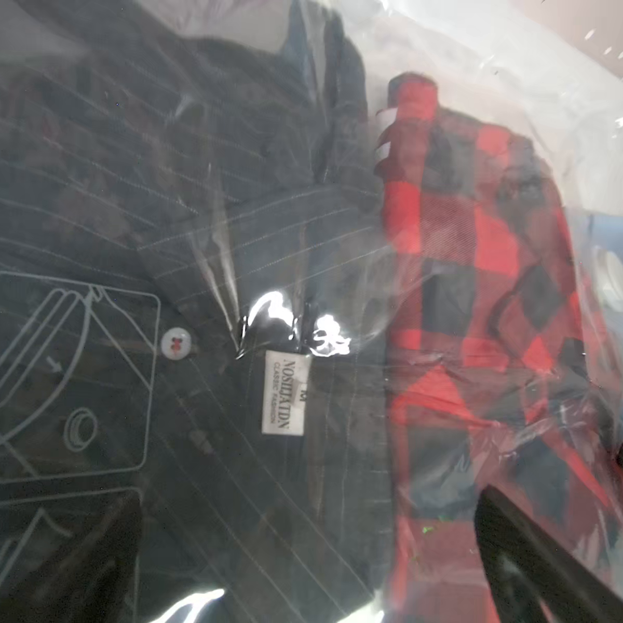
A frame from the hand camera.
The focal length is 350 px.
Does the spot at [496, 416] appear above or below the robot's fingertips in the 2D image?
above
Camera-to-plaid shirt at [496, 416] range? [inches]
7.4 in
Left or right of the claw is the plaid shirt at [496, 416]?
right
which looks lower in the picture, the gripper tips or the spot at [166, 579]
the spot at [166, 579]
